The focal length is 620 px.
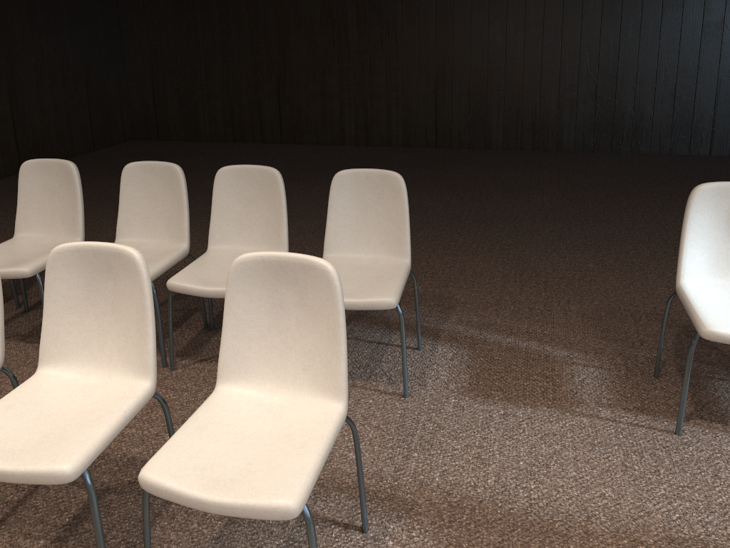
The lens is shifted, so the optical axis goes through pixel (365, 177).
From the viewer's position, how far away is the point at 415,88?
7964 mm

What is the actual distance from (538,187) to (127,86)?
19.9 ft

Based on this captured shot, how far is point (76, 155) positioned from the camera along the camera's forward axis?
318 inches

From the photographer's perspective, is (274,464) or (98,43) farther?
(98,43)

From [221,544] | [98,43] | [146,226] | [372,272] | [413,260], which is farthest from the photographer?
[98,43]

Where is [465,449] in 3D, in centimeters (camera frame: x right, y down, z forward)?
(38, 103, 237)

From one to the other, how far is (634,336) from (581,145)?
4765 mm

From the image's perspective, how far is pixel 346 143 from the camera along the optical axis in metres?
8.37

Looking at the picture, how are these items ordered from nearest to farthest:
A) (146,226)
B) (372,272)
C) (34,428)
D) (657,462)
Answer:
(34,428) → (657,462) → (372,272) → (146,226)

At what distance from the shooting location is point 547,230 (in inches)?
190

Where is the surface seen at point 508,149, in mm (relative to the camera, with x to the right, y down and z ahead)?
(1805, -351, 7850)

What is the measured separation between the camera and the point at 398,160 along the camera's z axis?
742 cm

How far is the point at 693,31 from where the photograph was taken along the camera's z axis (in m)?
7.02

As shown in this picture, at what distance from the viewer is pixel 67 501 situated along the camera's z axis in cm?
215

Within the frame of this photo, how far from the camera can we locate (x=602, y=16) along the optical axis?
722 cm

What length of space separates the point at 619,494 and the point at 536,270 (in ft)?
6.52

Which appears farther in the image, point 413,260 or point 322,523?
point 413,260

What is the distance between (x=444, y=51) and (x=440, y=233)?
360 centimetres

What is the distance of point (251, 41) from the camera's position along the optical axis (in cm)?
838

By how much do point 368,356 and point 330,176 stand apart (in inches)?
148

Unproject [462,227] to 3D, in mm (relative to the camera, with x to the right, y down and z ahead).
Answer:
(769, 393, 4937)

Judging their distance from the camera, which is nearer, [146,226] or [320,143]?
[146,226]

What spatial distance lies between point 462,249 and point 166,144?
222 inches
